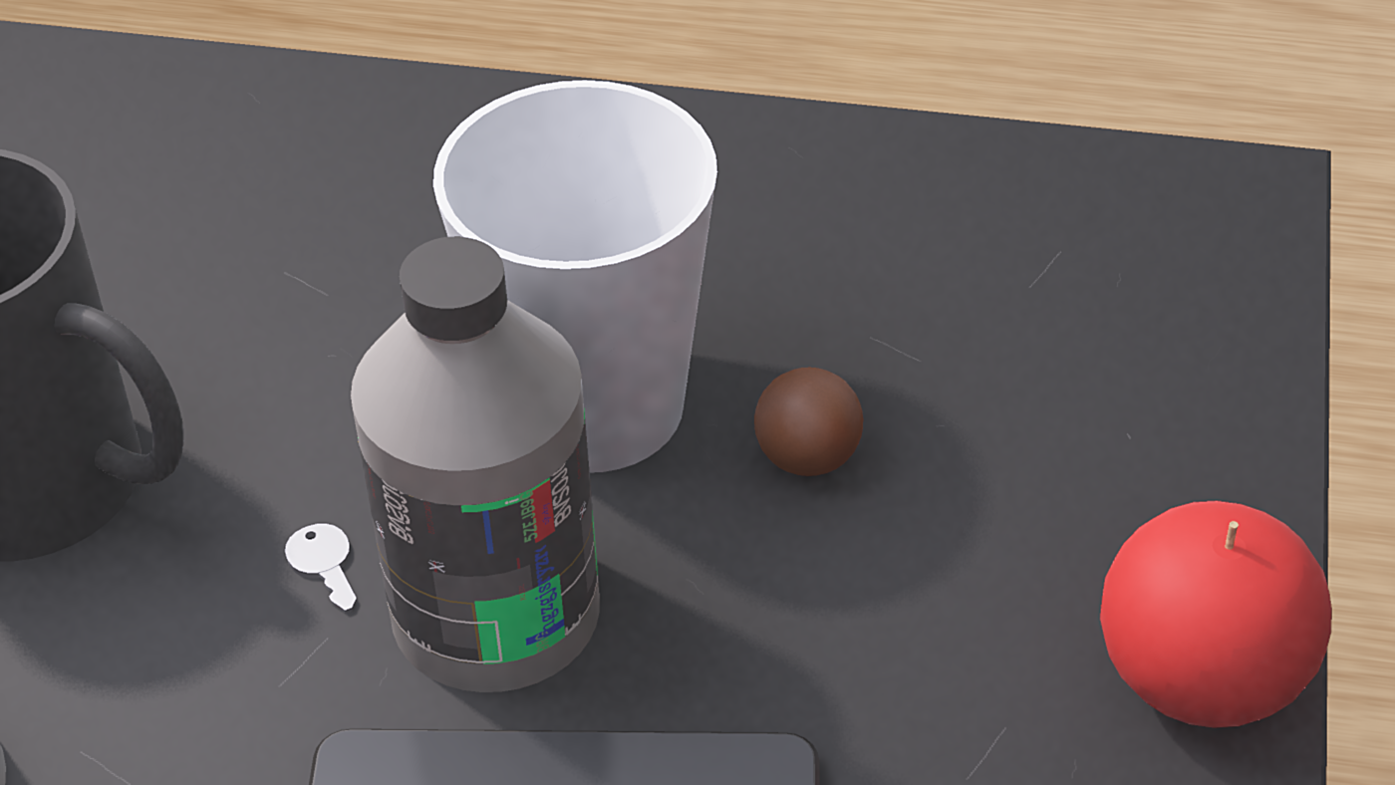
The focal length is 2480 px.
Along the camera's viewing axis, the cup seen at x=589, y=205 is 864 millimeters out.
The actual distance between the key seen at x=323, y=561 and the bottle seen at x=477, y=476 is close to 130 millimeters.
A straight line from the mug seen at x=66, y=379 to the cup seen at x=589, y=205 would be 188 millimeters long.
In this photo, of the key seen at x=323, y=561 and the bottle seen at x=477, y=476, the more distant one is the key.
